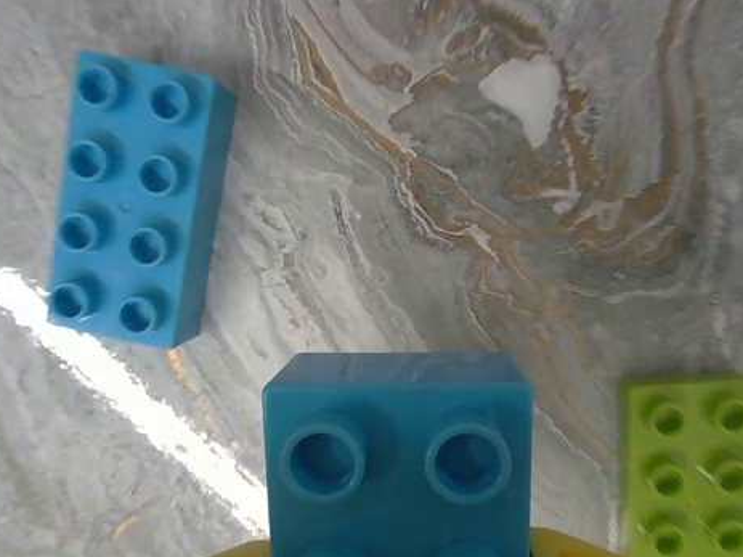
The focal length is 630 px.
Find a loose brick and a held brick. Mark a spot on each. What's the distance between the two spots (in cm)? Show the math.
Loose brick: at (140, 196), depth ≈ 14.3 cm
Held brick: at (400, 493), depth ≈ 7.3 cm
Offset in the image plane ≈ 7.7 cm
Depth offset = 14.3 − 7.3 = 7.0 cm
Distance = √(offset in the image plane² + depth offset²) = √(7.7² + 7.0²) = 10.4 cm
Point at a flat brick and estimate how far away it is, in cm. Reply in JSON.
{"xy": [692, 483], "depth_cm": 16.0}
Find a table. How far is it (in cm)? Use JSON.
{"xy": [517, 235], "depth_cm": 16.1}
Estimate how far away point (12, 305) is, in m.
0.168
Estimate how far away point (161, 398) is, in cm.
17.1
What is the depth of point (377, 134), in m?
0.158
